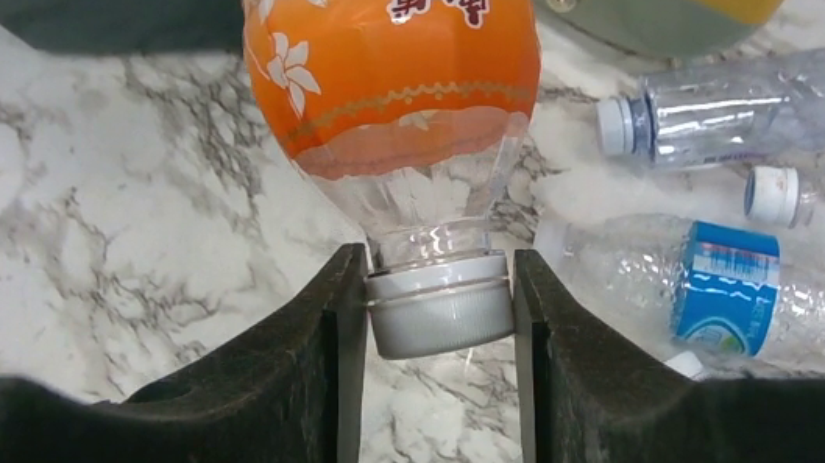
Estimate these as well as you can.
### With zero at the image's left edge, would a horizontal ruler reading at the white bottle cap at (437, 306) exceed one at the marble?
yes

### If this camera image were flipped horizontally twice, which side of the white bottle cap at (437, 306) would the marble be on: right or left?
left

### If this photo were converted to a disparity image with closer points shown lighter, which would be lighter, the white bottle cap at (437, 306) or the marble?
the white bottle cap

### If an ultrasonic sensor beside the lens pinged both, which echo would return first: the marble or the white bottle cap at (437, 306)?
the white bottle cap

